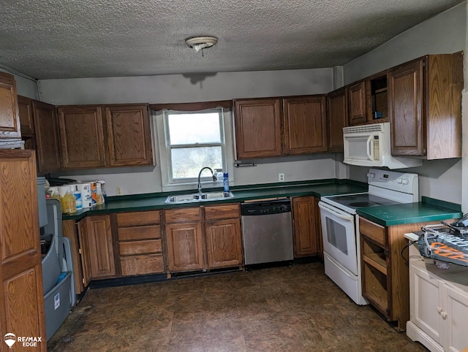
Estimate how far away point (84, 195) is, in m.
3.72
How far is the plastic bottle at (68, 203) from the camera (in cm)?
343.8
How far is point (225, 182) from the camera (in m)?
4.22
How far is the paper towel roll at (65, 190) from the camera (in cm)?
355.1
